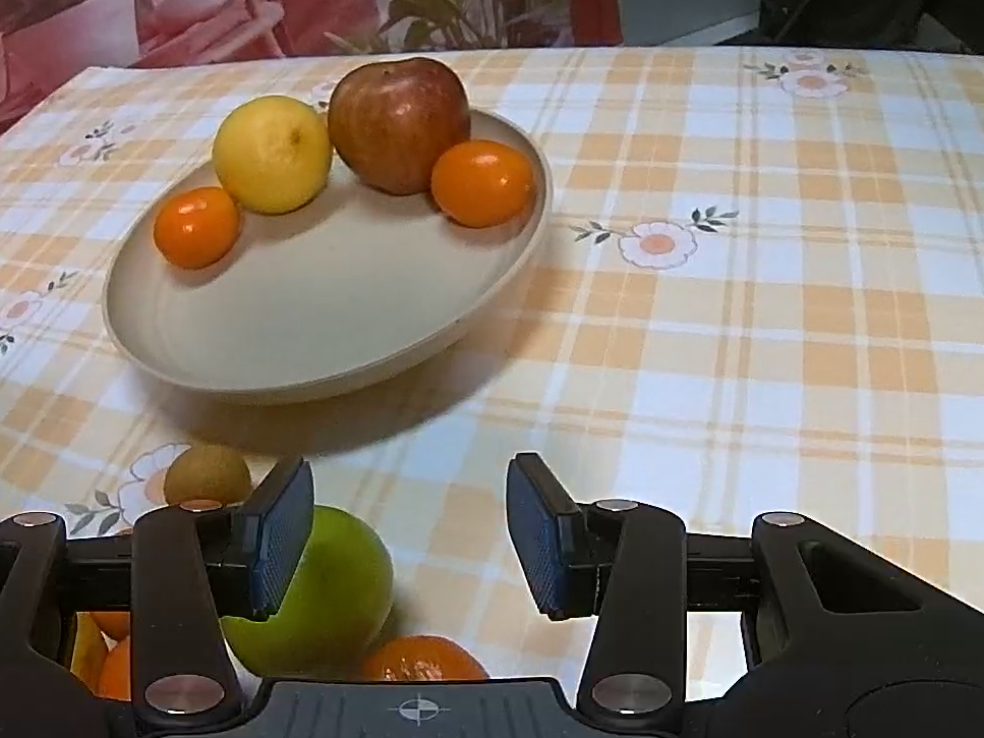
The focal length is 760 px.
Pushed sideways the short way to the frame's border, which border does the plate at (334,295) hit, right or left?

Left.

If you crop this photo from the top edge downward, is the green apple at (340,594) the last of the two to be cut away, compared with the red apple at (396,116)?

Yes.

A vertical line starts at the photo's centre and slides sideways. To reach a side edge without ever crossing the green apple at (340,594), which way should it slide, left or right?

Right.

